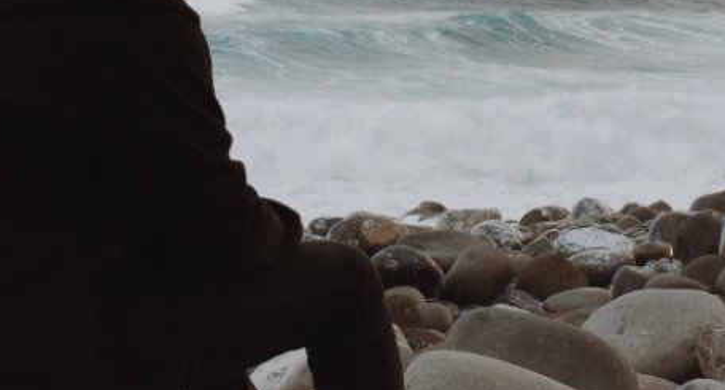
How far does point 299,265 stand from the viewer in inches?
80.0

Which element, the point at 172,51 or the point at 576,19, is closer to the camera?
the point at 172,51

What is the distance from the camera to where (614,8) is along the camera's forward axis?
2884 centimetres

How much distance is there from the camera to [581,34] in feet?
71.4

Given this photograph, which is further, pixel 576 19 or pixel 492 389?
pixel 576 19

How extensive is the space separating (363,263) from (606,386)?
1.63 meters

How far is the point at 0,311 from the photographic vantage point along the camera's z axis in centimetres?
184

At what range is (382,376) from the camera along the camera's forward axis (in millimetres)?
2162

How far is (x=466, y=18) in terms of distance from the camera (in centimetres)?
2242

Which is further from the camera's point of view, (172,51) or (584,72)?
(584,72)

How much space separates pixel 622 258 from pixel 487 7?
2222 cm

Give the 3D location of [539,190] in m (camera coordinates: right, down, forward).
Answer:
(1.65, -0.04, 10.57)

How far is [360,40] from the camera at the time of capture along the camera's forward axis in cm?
1961

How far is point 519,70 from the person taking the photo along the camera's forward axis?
57.1ft

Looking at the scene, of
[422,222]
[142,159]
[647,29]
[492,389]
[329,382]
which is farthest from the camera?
[647,29]

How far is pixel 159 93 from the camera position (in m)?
1.80

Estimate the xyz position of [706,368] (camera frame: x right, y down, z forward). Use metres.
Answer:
(1.25, 0.63, 4.10)

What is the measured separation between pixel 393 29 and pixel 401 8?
17.5ft

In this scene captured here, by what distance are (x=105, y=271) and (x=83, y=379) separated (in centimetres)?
17

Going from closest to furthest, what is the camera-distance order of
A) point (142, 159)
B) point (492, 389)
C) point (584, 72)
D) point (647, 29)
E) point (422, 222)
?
1. point (142, 159)
2. point (492, 389)
3. point (422, 222)
4. point (584, 72)
5. point (647, 29)

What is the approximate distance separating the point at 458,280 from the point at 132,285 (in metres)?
4.09

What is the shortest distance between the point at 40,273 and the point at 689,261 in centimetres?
536

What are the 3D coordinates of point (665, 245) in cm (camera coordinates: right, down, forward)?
(181, 30, 672)
